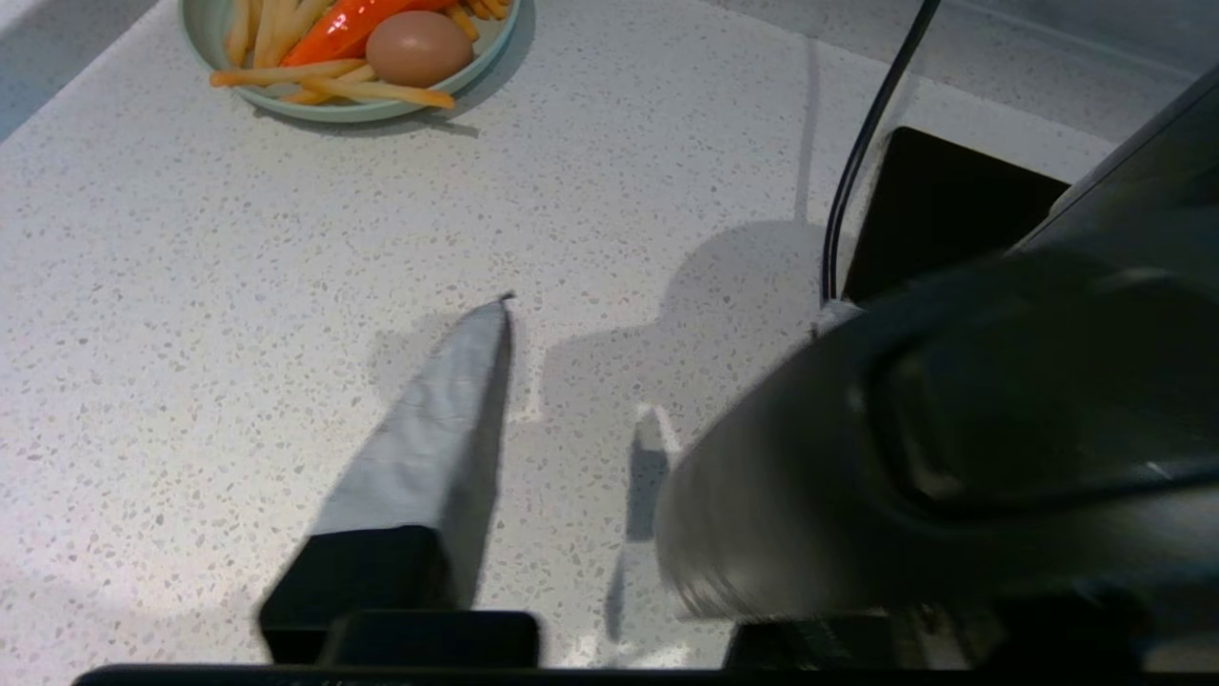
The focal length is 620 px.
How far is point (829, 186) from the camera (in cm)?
37.4
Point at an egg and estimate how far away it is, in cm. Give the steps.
Pixel: (421, 50)
Edges: (366, 49), (471, 49)
Apparent size = 471 - 366 = 105 px
Real size ≈ 5.9 cm
Distance = focal length × real size / apparent size = 620 × 5.9 / 105 = 34.8 cm
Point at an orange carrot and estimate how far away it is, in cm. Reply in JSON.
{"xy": [336, 39], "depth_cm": 36.0}
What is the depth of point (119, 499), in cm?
27.2
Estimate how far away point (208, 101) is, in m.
0.37
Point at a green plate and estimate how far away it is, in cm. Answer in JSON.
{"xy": [205, 34], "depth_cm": 36.6}
